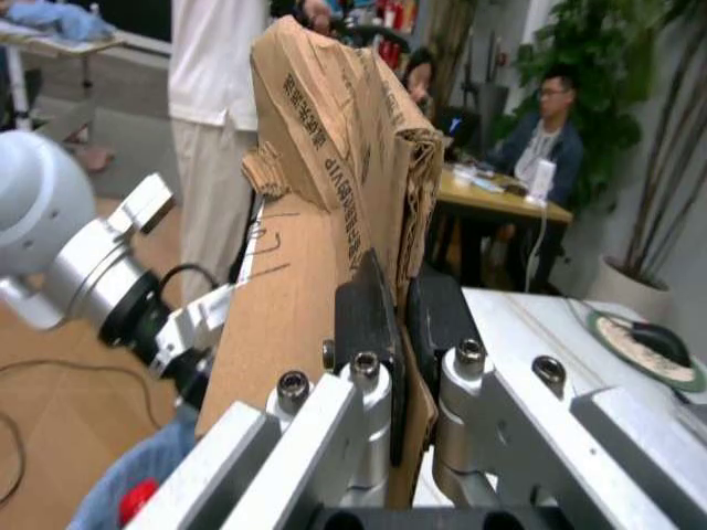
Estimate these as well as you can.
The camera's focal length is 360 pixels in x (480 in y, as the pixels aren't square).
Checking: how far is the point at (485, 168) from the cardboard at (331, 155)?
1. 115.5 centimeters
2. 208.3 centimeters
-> 2. 208.3 centimeters
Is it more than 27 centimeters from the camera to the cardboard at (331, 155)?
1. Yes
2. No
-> 2. No
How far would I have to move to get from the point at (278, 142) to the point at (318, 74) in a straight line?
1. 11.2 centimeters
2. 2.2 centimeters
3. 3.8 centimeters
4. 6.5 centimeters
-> 3. 3.8 centimeters
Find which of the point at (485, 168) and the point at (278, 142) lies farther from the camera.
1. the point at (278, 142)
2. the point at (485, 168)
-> 2. the point at (485, 168)
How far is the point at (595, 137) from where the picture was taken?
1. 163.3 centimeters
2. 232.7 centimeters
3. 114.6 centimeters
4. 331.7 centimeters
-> 2. 232.7 centimeters
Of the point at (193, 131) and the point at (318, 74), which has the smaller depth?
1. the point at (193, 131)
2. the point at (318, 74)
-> 2. the point at (318, 74)
